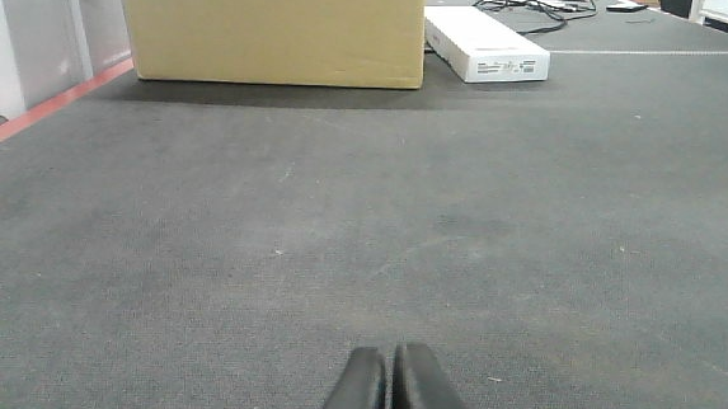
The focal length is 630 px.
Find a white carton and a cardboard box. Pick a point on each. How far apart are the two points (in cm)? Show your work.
White carton: pixel (487, 50), depth ≈ 105.1 cm
Cardboard box: pixel (273, 17), depth ≈ 94.7 cm
Difference across the image ≈ 33.7 cm
Depth difference = 105.1 − 94.7 = 10.4 cm
Straight-line distance = √(difference across the image² + depth difference²) = √(33.7² + 10.4²) = 35.3 cm
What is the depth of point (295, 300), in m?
0.442
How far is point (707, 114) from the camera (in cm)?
87.6
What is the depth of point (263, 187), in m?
0.628
